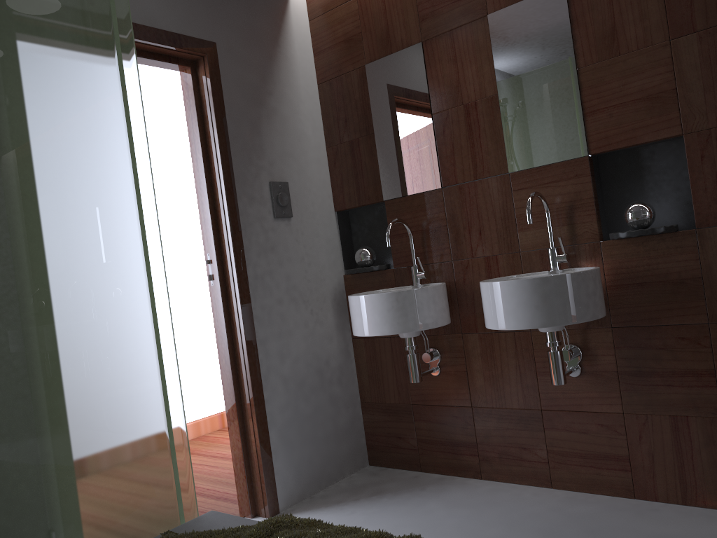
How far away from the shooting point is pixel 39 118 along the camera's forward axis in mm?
1277

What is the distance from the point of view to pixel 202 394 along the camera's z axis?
4.25 m

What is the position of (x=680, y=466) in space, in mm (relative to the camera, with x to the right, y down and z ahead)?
(1124, 687, 2164)

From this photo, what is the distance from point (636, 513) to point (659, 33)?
5.40 feet

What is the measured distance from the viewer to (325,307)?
2961mm

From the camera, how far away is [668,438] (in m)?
2.18

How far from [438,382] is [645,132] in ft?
4.34

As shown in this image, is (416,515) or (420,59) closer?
(416,515)

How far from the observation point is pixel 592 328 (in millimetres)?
2319

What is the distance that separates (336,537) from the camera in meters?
1.11

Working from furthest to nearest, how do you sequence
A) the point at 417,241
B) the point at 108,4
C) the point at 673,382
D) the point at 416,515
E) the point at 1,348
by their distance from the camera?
the point at 417,241
the point at 416,515
the point at 673,382
the point at 108,4
the point at 1,348

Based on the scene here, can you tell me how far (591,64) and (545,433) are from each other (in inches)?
56.0

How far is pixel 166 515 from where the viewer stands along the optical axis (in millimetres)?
1402

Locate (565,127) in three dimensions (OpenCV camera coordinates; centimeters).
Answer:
(77, -53, 231)

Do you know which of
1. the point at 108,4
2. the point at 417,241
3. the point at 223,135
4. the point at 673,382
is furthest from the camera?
the point at 417,241

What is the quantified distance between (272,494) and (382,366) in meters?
0.77

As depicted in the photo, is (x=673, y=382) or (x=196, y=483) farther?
(x=196, y=483)

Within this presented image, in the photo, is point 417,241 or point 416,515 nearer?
point 416,515

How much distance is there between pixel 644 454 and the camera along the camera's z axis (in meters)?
2.24

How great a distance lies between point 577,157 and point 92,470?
6.20 ft

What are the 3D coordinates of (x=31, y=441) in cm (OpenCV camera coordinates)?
(-63, 33, 120)

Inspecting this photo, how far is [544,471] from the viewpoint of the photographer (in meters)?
2.49

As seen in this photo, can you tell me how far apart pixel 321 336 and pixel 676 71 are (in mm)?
1786
